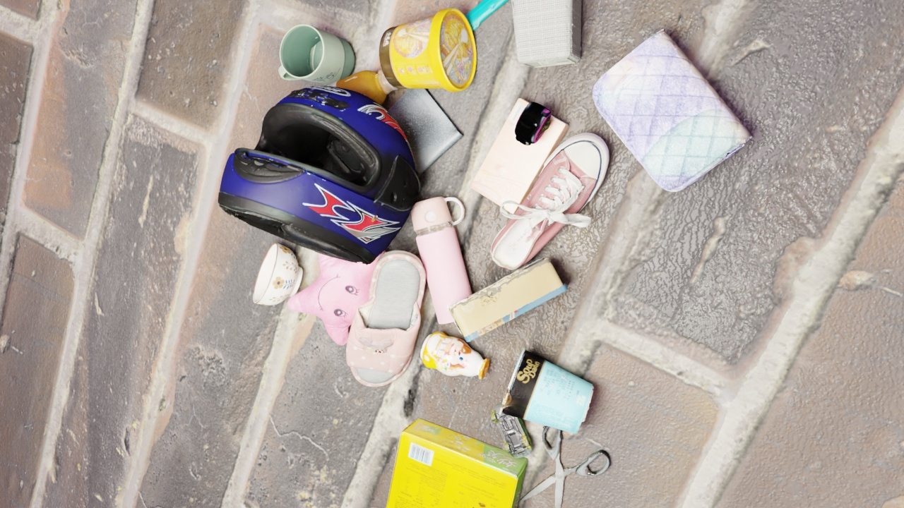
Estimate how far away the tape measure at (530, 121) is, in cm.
93.3
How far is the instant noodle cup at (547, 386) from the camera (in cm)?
98.4
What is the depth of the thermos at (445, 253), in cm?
104.0
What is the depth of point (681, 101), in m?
0.847
